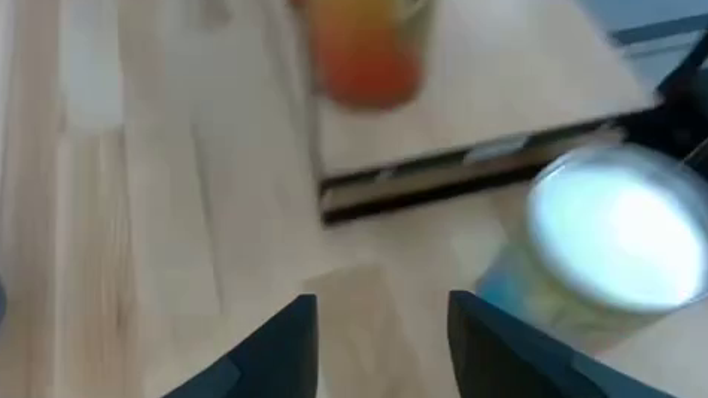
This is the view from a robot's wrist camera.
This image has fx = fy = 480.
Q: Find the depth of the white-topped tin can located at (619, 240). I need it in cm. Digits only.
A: 16.8
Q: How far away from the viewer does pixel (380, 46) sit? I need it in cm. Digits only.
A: 23.1
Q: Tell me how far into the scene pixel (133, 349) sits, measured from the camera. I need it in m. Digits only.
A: 0.239
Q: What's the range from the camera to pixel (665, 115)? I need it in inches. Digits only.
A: 11.3
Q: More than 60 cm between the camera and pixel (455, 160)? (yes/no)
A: No
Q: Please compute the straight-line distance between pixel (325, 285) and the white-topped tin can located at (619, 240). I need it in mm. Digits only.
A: 145
